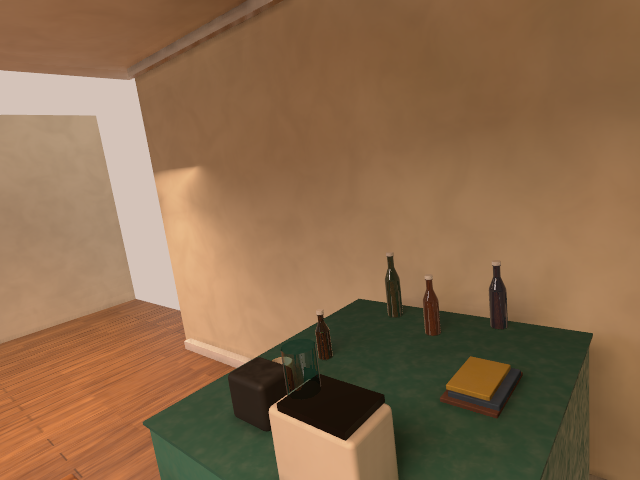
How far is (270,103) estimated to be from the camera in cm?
285.2

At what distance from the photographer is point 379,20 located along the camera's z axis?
2194 millimetres

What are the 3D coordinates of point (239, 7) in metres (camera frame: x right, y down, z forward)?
(-0.554, -1.599, 2.761)

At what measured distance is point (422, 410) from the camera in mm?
1268

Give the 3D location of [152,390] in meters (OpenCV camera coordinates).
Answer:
(-1.478, 1.328, 3.543)

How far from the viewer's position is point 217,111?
3248 millimetres

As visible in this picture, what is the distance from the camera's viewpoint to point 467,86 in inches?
77.79

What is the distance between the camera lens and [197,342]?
13.914ft

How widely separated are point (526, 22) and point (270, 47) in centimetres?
162.2

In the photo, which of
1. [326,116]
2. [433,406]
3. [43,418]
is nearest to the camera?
[433,406]

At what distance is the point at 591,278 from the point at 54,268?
248.15 inches

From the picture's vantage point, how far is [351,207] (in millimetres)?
2593

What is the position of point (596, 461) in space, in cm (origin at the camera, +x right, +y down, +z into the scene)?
(135.7, 108.7, 197.1)

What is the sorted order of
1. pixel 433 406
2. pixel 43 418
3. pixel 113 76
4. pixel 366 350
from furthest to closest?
pixel 113 76, pixel 43 418, pixel 366 350, pixel 433 406

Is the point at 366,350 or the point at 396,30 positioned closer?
the point at 366,350

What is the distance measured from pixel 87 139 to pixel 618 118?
6432 millimetres

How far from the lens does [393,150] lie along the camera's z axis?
7.582 ft

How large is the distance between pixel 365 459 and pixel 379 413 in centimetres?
10.2

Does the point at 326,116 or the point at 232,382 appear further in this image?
the point at 326,116

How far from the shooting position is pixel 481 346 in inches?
63.91

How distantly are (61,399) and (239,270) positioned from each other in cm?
197.6

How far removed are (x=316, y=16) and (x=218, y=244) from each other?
205.6 centimetres

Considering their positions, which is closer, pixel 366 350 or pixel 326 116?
pixel 366 350
